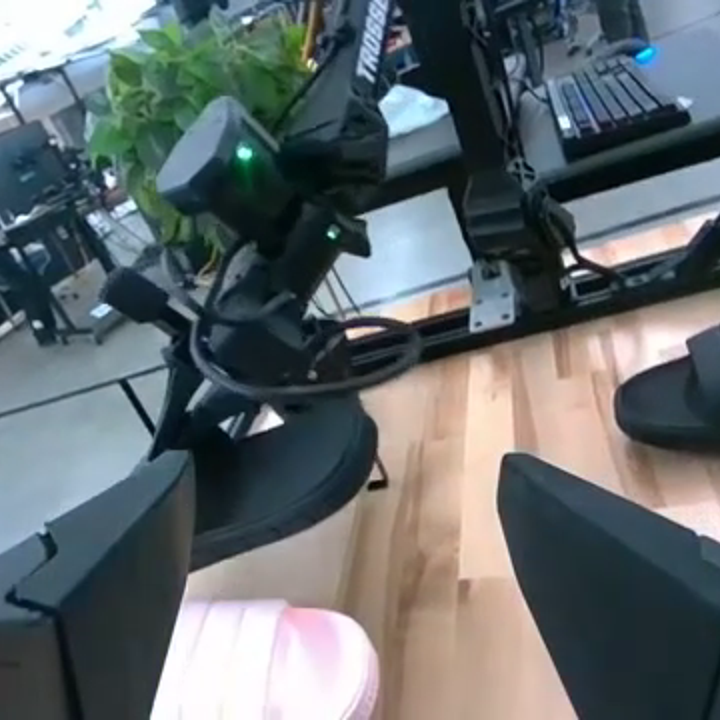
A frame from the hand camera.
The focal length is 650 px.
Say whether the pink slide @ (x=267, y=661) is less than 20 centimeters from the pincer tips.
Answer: no
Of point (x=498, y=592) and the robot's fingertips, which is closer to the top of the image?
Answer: the robot's fingertips
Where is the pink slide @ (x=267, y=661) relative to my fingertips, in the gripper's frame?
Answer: left: 2.4 centimeters, down: 23.1 centimeters, forward: 19.6 centimeters
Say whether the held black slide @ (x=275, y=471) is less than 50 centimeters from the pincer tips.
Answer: yes
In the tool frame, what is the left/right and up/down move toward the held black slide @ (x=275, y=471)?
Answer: left: 2.0 centimeters, down: 14.3 centimeters
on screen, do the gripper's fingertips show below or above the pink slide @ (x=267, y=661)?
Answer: above
